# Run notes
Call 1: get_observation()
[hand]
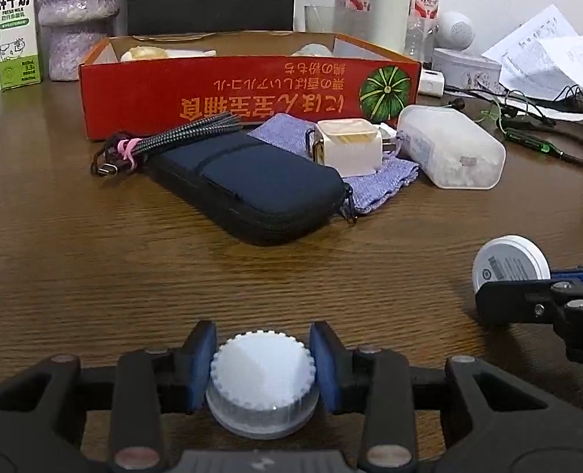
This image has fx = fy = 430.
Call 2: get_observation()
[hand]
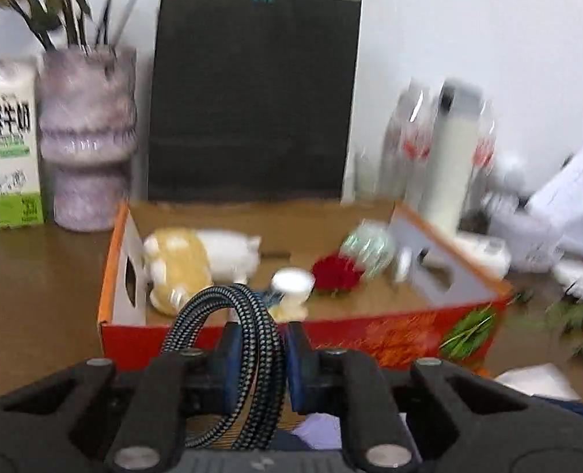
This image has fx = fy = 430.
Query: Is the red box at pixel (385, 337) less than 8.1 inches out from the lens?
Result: No
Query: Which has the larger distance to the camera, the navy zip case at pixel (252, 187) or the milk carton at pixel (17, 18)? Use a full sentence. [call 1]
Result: Seen from the camera, of the navy zip case at pixel (252, 187) and the milk carton at pixel (17, 18) the further one is the milk carton.
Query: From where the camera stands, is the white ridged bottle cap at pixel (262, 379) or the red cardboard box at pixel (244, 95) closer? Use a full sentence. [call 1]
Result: Of the white ridged bottle cap at pixel (262, 379) and the red cardboard box at pixel (244, 95), the lower depth value goes to the white ridged bottle cap.
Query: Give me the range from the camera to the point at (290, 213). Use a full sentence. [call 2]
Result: Measured from the camera, the point at (290, 213) is 19.4 inches away.
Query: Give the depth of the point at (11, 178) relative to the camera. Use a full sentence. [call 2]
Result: The point at (11, 178) lies at roughly 19.0 inches from the camera.
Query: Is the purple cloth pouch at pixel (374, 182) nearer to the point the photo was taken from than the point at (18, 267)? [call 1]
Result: No
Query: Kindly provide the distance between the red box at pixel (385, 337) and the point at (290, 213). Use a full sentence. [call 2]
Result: The red box at pixel (385, 337) and the point at (290, 213) sit about 8.8 inches from each other.
